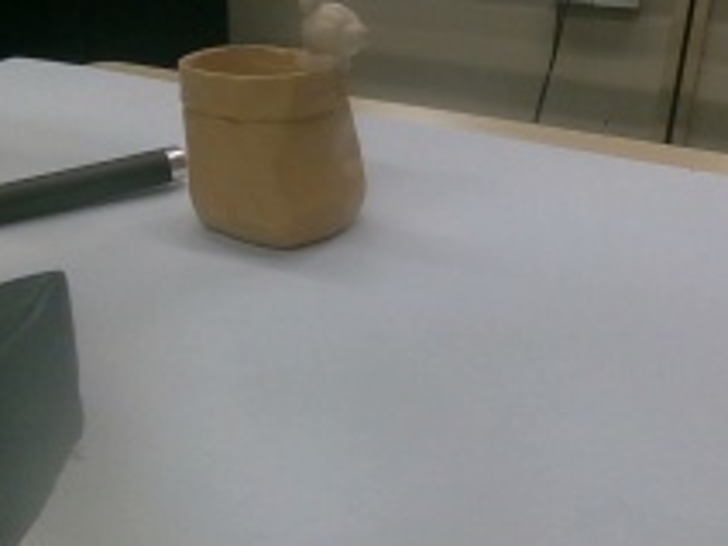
- Estimate the distance between the camera and the surface at <36, 190>. Answer in centimeters. Answer in a sentence.
- The distance from the camera to the surface at <36, 190> is 37.2 cm.
- Between the surface at <200, 22> and the surface at <479, 159>, which is further from where the shot was taken? Answer in a sentence.
- Comparing the surface at <200, 22> and the surface at <479, 159>, the more distant object is the surface at <200, 22>.
- Which one is less deep in the scene, the surface at <324, 84> or the surface at <537, 176>? Answer in a sentence.
- In this photo, of the surface at <324, 84> and the surface at <537, 176>, the one closer to the camera is the surface at <324, 84>.
- Estimate the true distance between the surface at <479, 159> and the surface at <297, 118>. Answer in centimeters. Answer in a sentence.
- Between the surface at <479, 159> and the surface at <297, 118>, the distance is 16.0 cm.
- Which is at less depth: the surface at <297, 118> or the surface at <310, 503>? Answer in a sentence.
- Weighing the surface at <297, 118> against the surface at <310, 503> for camera distance, the nearer is the surface at <310, 503>.
- Work out how far the surface at <200, 22> is from the surface at <537, 176>. Answer in centimeters. Answer in a sentence.
- Measured in 3D, the distance from the surface at <200, 22> to the surface at <537, 176> is 120.1 cm.
